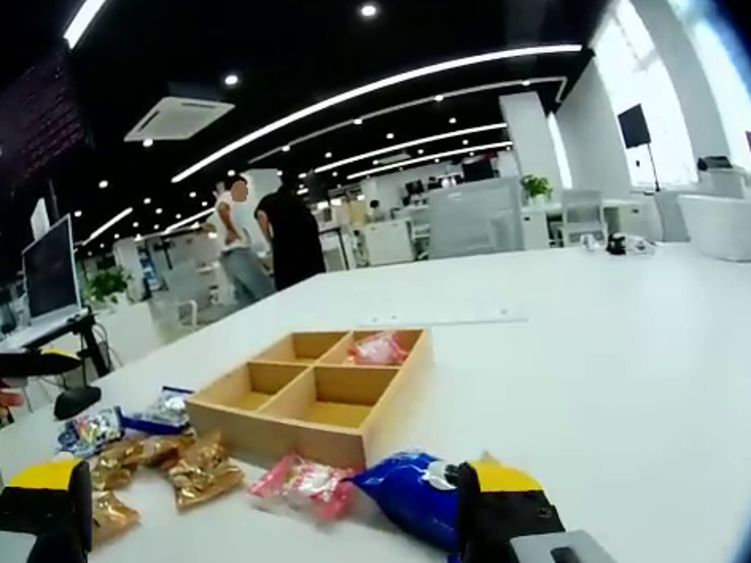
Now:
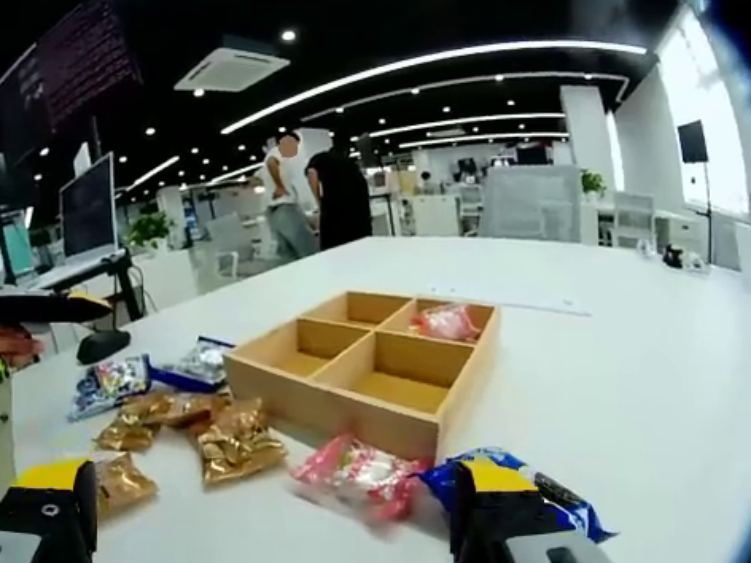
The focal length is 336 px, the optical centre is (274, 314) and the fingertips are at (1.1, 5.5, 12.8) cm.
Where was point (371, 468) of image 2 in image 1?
[312, 478]
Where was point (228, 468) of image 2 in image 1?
[196, 493]
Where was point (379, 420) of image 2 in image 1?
[316, 439]
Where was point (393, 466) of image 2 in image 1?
[330, 475]
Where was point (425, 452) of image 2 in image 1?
[356, 460]
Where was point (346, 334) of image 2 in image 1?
[288, 372]
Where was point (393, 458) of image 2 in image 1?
[329, 468]
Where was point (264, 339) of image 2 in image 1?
[220, 383]
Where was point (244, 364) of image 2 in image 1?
[202, 407]
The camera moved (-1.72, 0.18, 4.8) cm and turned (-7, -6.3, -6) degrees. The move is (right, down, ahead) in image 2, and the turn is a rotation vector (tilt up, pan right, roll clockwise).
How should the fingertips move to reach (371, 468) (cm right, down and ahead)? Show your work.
Match in image 1: (312, 478)
Lens distortion: too large to triangulate
Depth by eye ≈ 17.4 cm
Right of the camera ≈ 5.6 cm
Down from the camera ≈ 8.9 cm
Offset = (right, down, depth) - fingertips = (5.6, 8.9, 17.4) - (1.1, 5.5, 12.8) = (4.5, 3.4, 4.6) cm
If I closed now, would that point be between the fingertips? no
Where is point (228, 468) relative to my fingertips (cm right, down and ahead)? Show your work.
Match in image 1: (196, 493)
Lens distortion: too large to triangulate
Depth by eye ≈ 21.7 cm
Right of the camera ≈ -3.2 cm
Down from the camera ≈ 10.8 cm
Offset = (right, down, depth) - fingertips = (-3.2, 10.8, 21.7) - (1.1, 5.5, 12.8) = (-4.3, 5.3, 8.9) cm
If I closed now, would that point be between the fingertips? no
